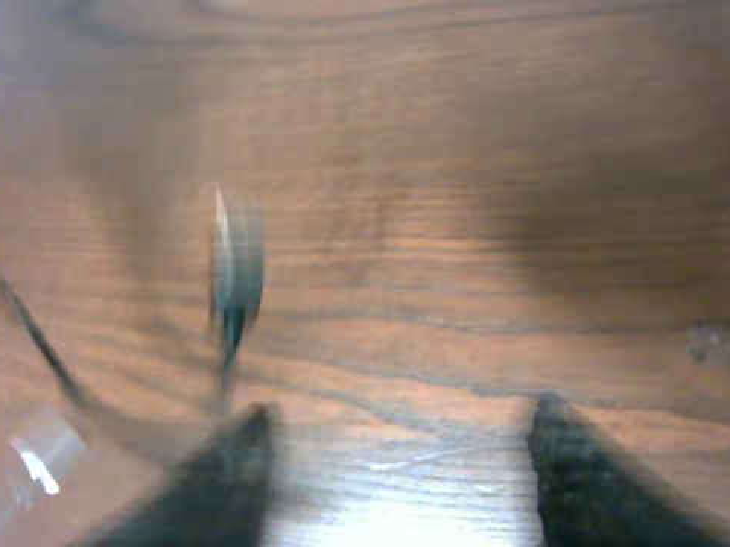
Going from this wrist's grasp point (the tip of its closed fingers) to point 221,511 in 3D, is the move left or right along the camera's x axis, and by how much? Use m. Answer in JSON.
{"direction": "left", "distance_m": 0.025}

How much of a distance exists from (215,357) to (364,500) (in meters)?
0.100

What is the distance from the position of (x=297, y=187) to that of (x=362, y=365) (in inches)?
3.78

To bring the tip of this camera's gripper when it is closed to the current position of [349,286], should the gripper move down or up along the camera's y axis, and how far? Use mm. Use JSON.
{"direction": "up", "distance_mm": 28}

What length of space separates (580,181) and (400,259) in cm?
8.6

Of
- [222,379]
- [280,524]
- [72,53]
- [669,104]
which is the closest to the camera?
[669,104]

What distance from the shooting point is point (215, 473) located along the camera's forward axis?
70mm

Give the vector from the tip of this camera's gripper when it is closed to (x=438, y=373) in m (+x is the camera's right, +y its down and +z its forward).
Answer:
(0.028, 0.009, 0.120)

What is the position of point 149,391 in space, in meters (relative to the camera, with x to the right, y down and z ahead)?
(-0.110, 0.061, 0.259)

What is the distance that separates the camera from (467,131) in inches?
9.07

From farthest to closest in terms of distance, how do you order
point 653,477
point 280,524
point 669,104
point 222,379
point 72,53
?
point 72,53 → point 222,379 → point 280,524 → point 669,104 → point 653,477

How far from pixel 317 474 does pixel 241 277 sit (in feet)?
0.336

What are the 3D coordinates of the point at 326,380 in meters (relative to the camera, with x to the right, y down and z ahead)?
(-0.018, 0.050, 0.230)

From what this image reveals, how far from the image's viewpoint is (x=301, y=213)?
0.250 metres

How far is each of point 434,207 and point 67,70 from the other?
259 millimetres

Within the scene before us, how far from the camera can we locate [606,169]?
0.207 metres

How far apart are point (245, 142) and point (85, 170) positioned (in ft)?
0.352

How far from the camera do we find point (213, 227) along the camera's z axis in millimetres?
265

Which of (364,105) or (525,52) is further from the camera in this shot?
(364,105)

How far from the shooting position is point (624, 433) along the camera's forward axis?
0.188 metres

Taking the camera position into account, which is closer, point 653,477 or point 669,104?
point 653,477

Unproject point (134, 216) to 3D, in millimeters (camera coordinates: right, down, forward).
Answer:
(-129, -32, 282)

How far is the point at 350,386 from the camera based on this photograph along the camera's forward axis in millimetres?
226

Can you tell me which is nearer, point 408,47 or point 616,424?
point 616,424

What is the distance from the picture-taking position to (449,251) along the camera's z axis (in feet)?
0.731

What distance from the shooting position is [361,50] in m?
0.256

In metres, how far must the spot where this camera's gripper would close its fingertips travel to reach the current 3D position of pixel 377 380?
0.128
